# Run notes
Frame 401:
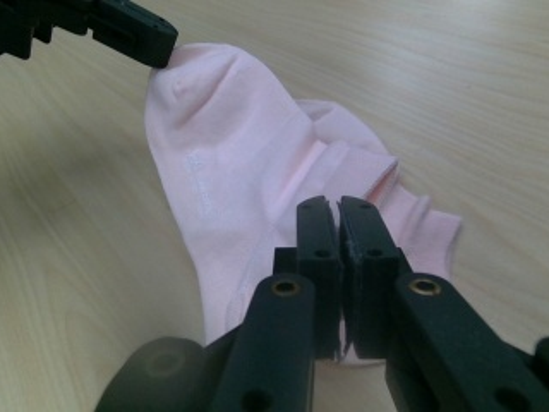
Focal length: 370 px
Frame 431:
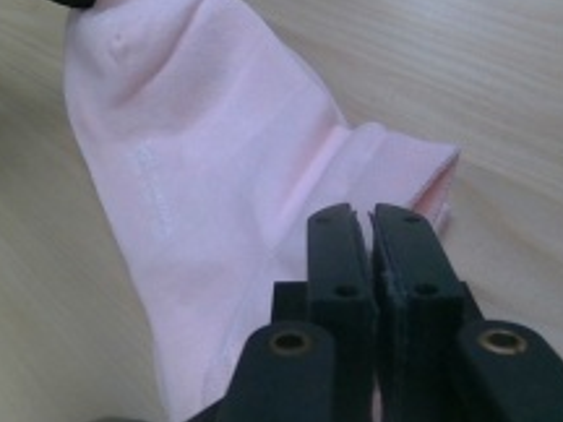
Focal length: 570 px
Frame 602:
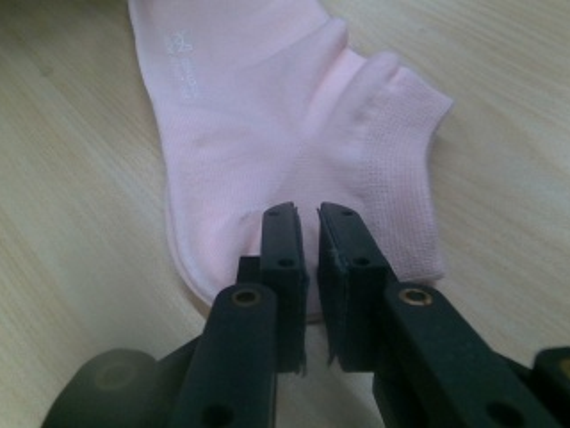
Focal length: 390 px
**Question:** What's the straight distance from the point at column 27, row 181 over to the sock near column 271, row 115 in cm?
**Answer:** It's about 8.9 centimetres.

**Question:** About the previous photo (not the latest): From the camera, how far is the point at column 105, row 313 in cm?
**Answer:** Roughly 18.8 centimetres.

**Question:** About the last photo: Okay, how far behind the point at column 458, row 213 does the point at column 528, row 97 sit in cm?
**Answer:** Estimated 2.4 centimetres.

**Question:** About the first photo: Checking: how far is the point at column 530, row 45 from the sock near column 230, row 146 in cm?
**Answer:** Best guess: 23.4 centimetres.

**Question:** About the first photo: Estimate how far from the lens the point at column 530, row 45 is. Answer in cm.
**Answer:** I'd estimate 25.7 centimetres.

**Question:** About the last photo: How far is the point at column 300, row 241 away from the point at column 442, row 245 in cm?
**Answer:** Looks like 5.1 centimetres.

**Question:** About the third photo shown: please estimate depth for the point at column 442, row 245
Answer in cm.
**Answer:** It's about 11.2 centimetres away.

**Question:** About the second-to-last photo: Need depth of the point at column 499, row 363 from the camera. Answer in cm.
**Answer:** About 6.4 centimetres.

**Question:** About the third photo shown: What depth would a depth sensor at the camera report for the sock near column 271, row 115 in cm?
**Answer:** Its depth is about 13.8 centimetres.

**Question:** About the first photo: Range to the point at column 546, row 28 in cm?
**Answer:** The point at column 546, row 28 sits about 26.4 centimetres away.

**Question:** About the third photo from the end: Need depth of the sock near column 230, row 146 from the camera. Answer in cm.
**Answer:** About 20.3 centimetres from the camera.

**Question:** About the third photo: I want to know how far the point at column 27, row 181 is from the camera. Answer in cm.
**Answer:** Roughly 13.3 centimetres.

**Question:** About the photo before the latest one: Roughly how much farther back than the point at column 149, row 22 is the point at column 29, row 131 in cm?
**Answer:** Approximately 5.3 centimetres.

